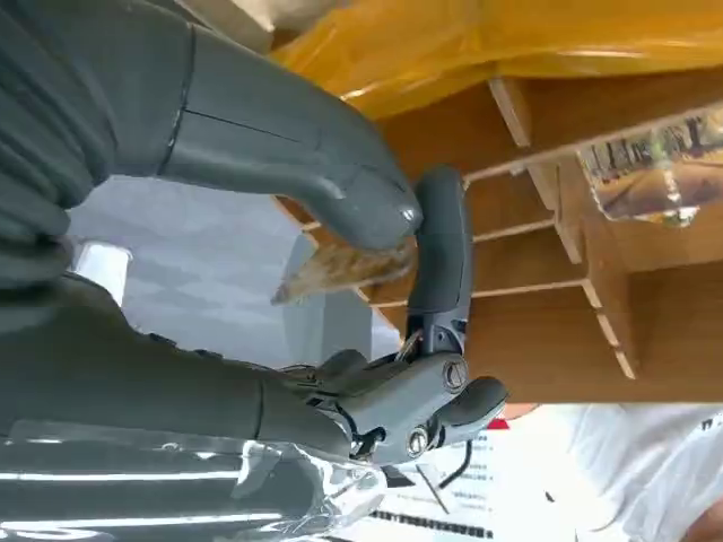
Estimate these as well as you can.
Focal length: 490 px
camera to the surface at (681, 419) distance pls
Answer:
Relative to the camera, the surface at (681, 419) sits at a depth of 65.8 centimetres.
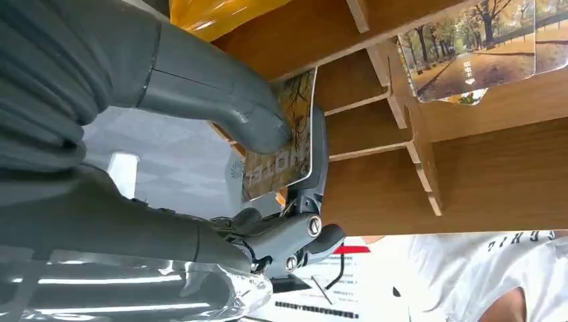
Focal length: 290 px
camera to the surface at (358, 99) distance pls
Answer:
Relative to the camera, the surface at (358, 99) sits at a depth of 13.0 centimetres.
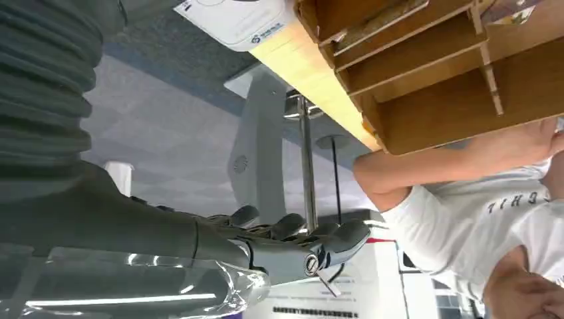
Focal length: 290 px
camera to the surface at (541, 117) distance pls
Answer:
Relative to the camera, the surface at (541, 117) sits at a depth of 20.5 centimetres.
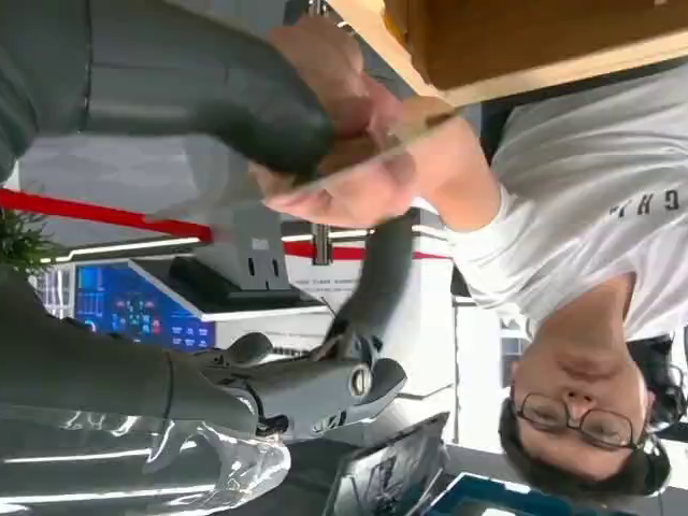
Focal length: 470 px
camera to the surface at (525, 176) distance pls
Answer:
Relative to the camera, the surface at (525, 176) sits at a depth of 76.8 centimetres.
